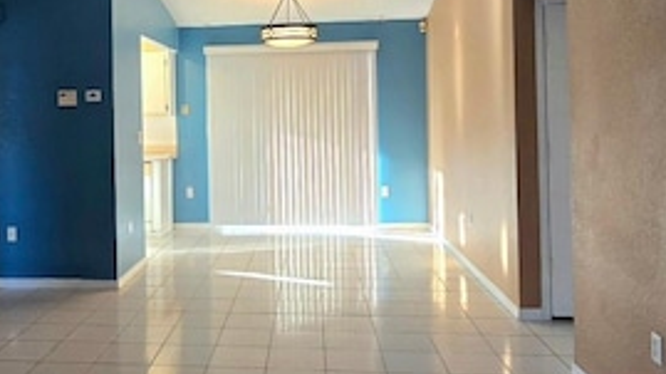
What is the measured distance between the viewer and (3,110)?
4.89 metres

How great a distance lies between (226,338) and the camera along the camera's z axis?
4.08 metres

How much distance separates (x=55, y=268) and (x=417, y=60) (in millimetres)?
4618

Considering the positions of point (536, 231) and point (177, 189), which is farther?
point (177, 189)

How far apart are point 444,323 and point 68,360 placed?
7.38ft

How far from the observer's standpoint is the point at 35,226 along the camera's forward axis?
5044 mm

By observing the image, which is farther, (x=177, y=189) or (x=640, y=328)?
(x=177, y=189)

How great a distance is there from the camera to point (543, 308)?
455 cm

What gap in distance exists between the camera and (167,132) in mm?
7832

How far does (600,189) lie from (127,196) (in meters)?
3.53

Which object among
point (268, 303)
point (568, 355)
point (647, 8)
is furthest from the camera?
point (268, 303)

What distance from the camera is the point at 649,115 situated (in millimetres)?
2746

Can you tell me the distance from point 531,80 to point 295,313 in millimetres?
2077

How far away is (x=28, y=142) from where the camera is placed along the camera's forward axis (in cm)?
494

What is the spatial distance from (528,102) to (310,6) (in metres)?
3.49

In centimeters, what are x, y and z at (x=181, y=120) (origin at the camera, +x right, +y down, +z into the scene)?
(-180, -79, 784)

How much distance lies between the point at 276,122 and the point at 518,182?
397 centimetres

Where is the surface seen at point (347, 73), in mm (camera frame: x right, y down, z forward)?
(139, -1332, 7855)

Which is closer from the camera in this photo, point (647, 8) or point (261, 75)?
point (647, 8)

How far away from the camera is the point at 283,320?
4.45 m

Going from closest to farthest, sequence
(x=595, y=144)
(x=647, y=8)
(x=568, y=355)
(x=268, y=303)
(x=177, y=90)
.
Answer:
(x=647, y=8), (x=595, y=144), (x=568, y=355), (x=268, y=303), (x=177, y=90)

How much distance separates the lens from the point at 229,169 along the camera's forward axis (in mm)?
7944

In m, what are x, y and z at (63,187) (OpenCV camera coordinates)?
(-2.07, 0.00, 5.01)
